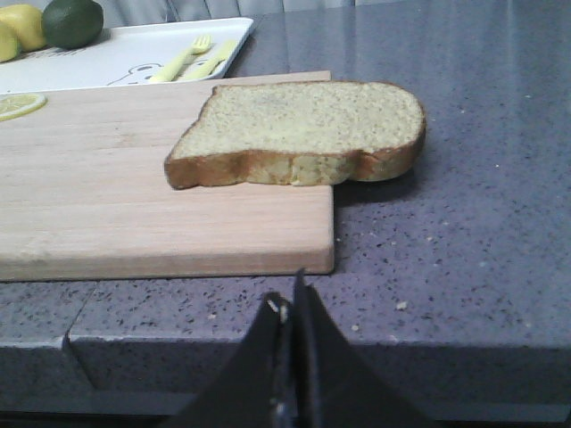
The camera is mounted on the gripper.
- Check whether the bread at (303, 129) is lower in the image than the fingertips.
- No.
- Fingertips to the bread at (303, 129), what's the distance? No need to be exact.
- The fingertips are 6 inches from the bread at (303, 129).
